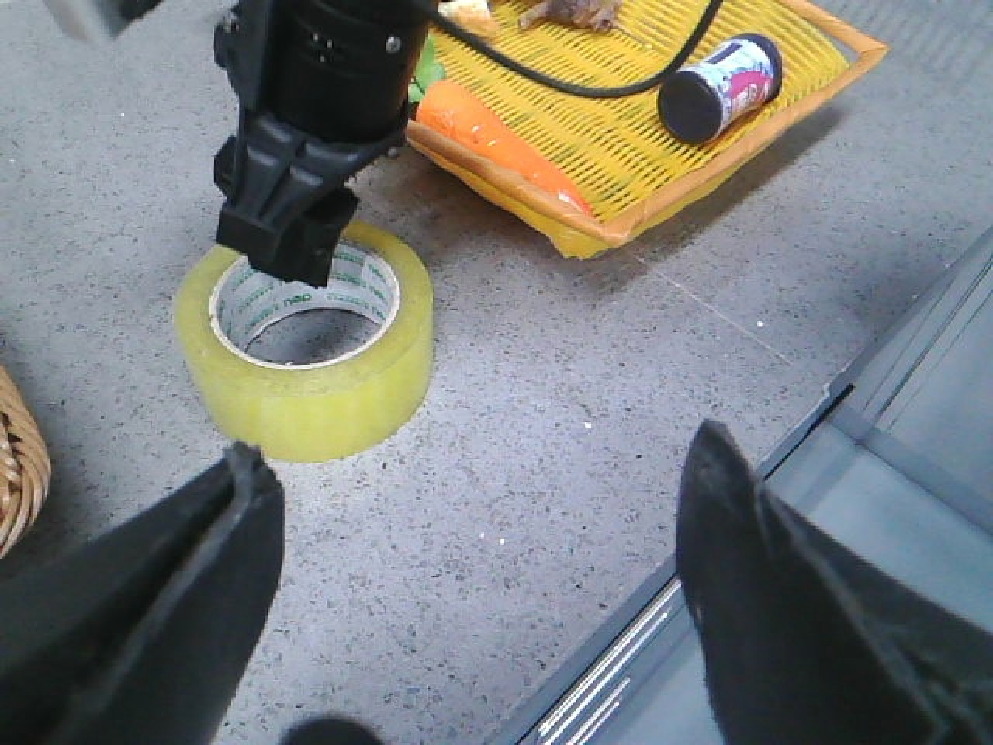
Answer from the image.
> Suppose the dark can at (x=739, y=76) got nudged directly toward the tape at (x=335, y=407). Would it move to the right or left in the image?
Left.
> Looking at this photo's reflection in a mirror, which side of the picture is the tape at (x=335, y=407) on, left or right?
Right.
